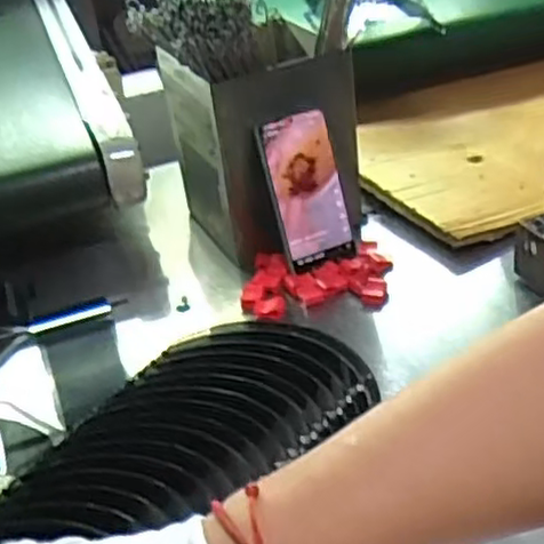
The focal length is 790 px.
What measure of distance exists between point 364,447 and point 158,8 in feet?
1.556

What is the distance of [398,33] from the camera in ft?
3.529

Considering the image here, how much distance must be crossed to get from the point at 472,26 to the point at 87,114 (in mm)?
566

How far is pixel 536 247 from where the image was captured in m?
0.703

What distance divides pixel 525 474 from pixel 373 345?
1.313 ft

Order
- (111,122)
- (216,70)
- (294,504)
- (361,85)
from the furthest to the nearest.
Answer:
(361,85)
(111,122)
(216,70)
(294,504)

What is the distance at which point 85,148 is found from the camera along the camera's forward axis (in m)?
0.835

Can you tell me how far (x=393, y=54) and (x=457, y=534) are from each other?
2.872 feet

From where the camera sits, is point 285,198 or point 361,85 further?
point 361,85

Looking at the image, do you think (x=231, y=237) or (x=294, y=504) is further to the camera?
(x=231, y=237)

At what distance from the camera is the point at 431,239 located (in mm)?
815

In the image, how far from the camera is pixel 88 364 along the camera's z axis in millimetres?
714

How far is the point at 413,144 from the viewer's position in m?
0.992

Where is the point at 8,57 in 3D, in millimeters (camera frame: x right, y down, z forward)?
(-316, -258, 956)

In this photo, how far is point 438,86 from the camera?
113.6 centimetres

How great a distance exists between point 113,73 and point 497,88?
57.6 cm

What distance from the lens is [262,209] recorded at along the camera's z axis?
79.2cm

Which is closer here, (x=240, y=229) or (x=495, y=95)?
(x=240, y=229)

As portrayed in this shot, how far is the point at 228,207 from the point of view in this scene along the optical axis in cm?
80.2

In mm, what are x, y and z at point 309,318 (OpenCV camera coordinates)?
(35, 43, 748)

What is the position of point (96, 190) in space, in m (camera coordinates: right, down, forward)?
(-0.184, -0.086, 0.839)

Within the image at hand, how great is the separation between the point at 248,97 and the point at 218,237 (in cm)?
17.8

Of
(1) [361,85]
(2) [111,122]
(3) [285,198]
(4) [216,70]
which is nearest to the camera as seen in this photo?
(4) [216,70]
